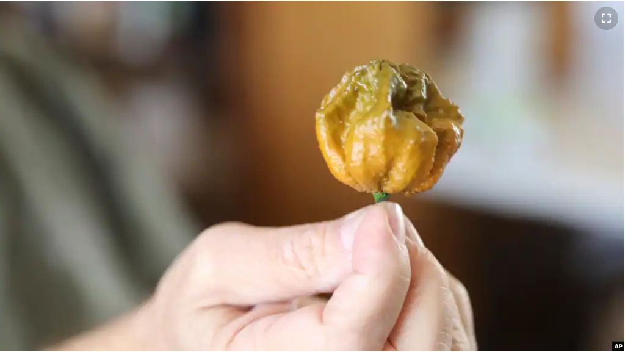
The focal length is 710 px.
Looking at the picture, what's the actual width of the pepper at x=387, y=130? Approximately 4.0 cm.
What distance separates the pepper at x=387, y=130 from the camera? Approximately 18.2 cm.
